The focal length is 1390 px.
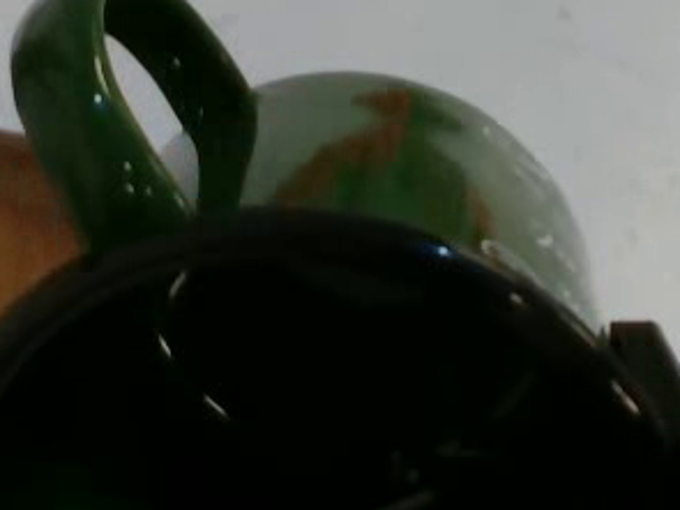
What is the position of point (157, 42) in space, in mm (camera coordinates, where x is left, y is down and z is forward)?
(24, -28, 179)

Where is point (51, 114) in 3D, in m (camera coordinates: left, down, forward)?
(0.030, -0.015, 0.144)

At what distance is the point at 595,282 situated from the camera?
1.271 feet

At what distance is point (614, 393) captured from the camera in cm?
14.9

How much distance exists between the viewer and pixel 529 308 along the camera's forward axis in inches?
5.72

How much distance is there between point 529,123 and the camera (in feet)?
1.347

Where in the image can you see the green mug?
(383, 176)

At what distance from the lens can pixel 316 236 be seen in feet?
0.454

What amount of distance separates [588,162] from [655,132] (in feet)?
0.085

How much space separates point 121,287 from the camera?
0.460 feet

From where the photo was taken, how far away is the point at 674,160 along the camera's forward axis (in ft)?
1.353

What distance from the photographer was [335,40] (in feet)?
1.354
